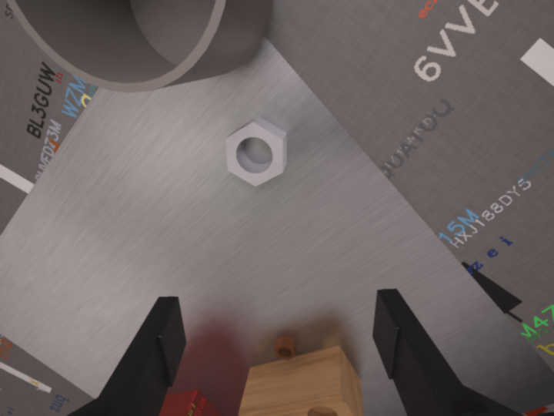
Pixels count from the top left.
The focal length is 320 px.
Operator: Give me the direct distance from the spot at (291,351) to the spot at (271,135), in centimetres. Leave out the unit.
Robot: 17.8
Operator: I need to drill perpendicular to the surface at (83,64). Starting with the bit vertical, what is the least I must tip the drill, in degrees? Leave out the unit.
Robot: 90
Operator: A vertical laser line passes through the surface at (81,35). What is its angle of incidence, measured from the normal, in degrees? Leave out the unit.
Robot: 90
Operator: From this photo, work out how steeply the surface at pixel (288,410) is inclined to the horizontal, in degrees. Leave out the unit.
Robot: 0
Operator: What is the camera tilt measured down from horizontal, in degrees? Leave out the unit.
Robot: 63
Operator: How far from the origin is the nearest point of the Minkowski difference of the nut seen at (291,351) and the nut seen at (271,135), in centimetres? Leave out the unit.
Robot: 13.6
